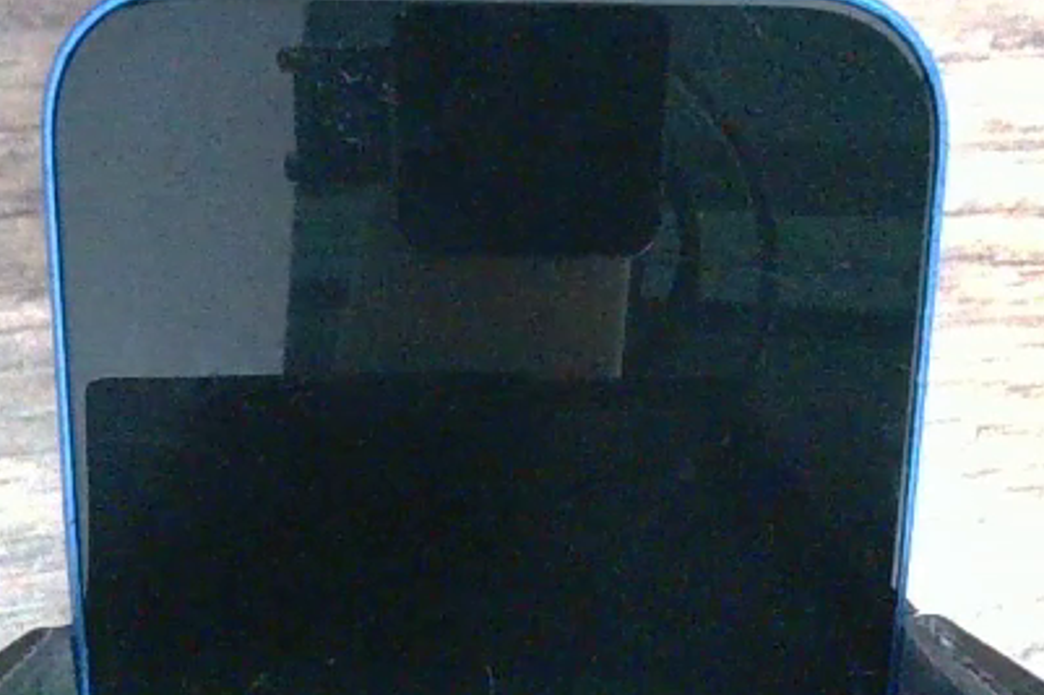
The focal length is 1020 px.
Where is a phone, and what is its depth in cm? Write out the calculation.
Location: (490, 303)
Endpoints: (63, 450), (915, 450)
Apparent size = 915 - 63 = 852 px
Physical size ≈ 7.1 cm
Depth = focal length · physical size / apparent size = 1020 · 7.1 / 852 = 8.5 cm
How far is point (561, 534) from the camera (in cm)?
8.5
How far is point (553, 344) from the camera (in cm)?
8.3
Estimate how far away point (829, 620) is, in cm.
8.6
